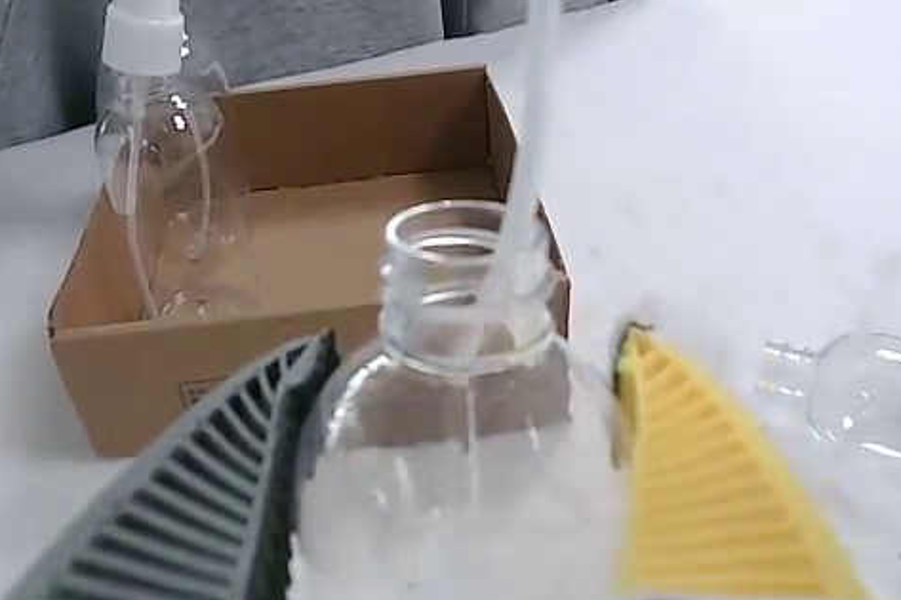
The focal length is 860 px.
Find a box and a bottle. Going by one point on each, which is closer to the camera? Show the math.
Box: at (340, 155), depth ≈ 45.2 cm
Bottle: at (463, 479), depth ≈ 11.0 cm
Compare the depths: 11.0 < 45.2
Closer to the camera: bottle
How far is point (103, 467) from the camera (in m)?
0.304
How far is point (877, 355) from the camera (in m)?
0.304
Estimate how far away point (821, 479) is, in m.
0.269
